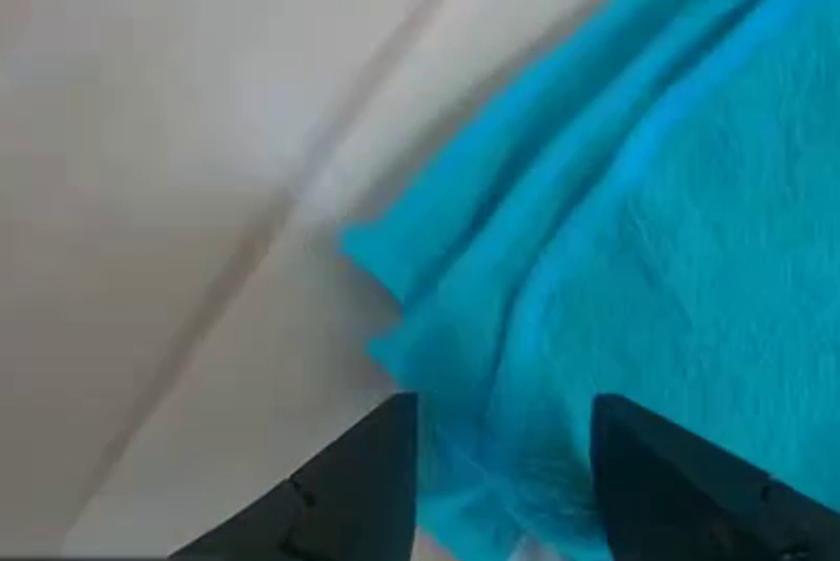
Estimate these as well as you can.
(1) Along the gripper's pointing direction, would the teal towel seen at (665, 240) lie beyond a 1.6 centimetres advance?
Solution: Yes.
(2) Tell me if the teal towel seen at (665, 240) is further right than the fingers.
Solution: Yes.
